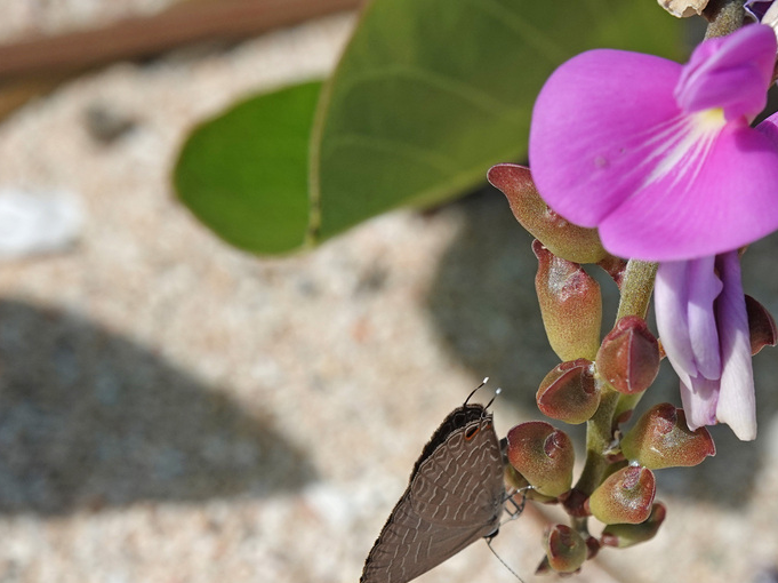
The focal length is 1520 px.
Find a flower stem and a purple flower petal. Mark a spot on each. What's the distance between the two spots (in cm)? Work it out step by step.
Flower stem: at (609, 396), depth ≈ 13.3 cm
Purple flower petal: at (704, 199), depth ≈ 11.5 cm
Gap across the image ≈ 1.6 cm
Depth gap = 13.3 - 11.5 = 1.8 cm
Straight-line distance = √(gap across the image² + depth gap²) = √(1.6² + 1.8²) = 2.4 cm
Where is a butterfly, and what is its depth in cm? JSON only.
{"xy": [442, 501], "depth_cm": 12.8}
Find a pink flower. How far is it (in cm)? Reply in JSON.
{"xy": [691, 183], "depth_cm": 11.6}
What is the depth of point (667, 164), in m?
0.118
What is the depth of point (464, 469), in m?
0.128
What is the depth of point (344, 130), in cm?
19.7
